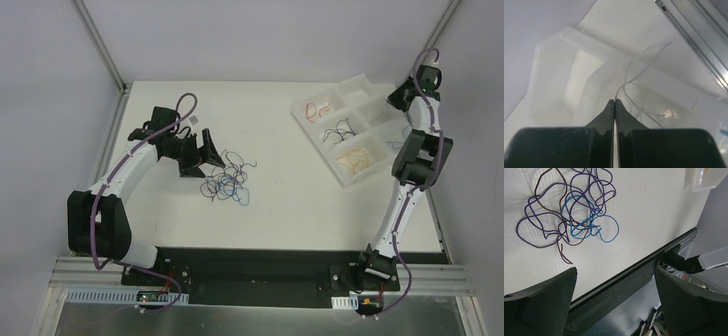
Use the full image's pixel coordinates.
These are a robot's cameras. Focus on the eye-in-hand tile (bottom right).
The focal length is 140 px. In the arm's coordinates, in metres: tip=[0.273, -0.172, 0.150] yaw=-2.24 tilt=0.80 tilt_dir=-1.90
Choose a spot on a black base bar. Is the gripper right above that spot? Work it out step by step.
Black base bar: pixel (637, 276)
Spot straight below the gripper: (561, 230)
Error right in the image ≈ 0.224 m
Error up in the image ≈ -0.267 m
Image right, in the arm's axes = (cos(yaw), sin(yaw)) = (cos(-2.24), sin(-2.24)) = (-0.620, -0.784)
Image up, in the arm's axes = (-sin(yaw), cos(yaw)) = (0.784, -0.620)
Move = error right × image right + error up × image up = 0.224 × (-0.620, -0.784) + (-0.267) × (0.784, -0.620) = (-0.348, -0.010) m
Target = tip + move = (0.273, -0.172) + (-0.348, -0.010) = (-0.075, -0.182) m
Length of the move = √((-0.348)² + (-0.010)²) = 0.348 m
Lined up (within 0.02 m)? 0.348 ≥ 0.02, so no
